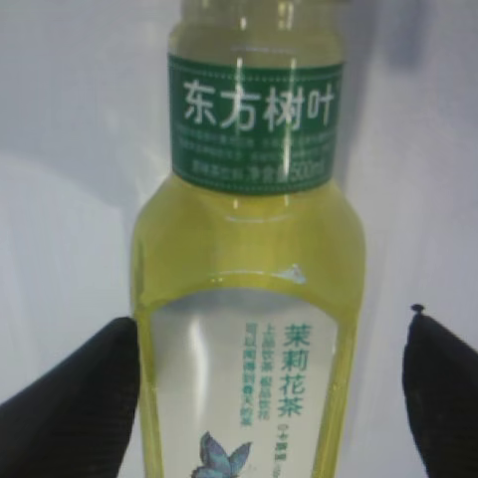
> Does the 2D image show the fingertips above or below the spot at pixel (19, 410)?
above
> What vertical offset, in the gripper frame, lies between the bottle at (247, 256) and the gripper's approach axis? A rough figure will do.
up by 3 cm
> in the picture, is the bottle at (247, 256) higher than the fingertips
yes
